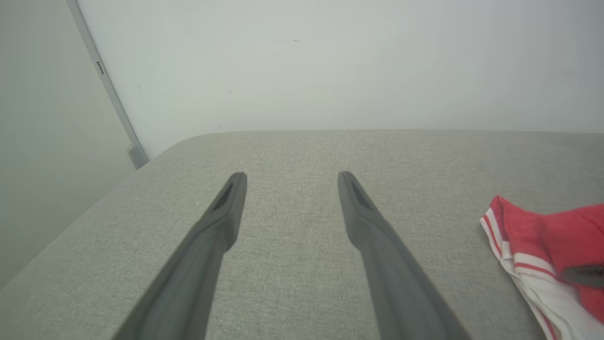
I'd like the distance from the camera to the surface at [50, 218].
58.8 centimetres
I need to know if the surface at [331, 155] is closer than 80 centimetres to the camera. (yes/no)
yes
Next, the distance between the surface at [123, 263] and the surface at [50, 218].
61.6 centimetres
Depth reading at the surface at [92, 16]?
61.8 centimetres
Can you tell how far the surface at [532, 265] is from the camera?
17.8 centimetres
Depth of the surface at [123, 263] from the viewer?
23.5 centimetres
Distance from the surface at [331, 155] to the surface at [92, 16]?
80.5 centimetres
the surface at [474, 191] vs the surface at [347, 181], which is further away
the surface at [474, 191]
